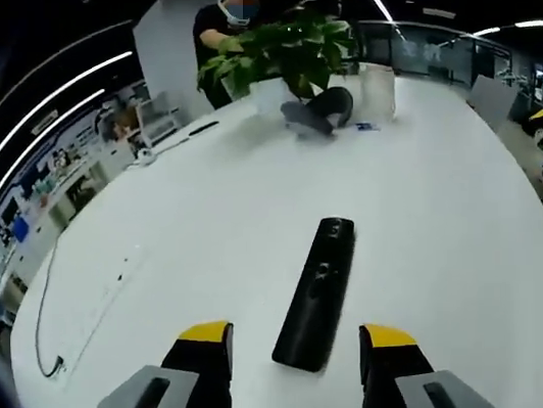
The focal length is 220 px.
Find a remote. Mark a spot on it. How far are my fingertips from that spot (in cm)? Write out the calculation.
Where the fingertips would meet: pixel (295, 302), depth ≈ 12.4 cm
Remote: pixel (315, 292), depth ≈ 16.9 cm
Forward = object depth - fingertip depth = 16.9 - 12.4 = 4.5 cm
Right of the fingertips ≈ 1.6 cm
Down from the fingertips ≈ 0.9 cm
Distance = √(forward² + right² + down²) = √(4.5² + 1.6² + 0.9²) = 4.9 cm
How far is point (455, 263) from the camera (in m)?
0.173
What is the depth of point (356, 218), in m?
0.242
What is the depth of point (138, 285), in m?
0.214
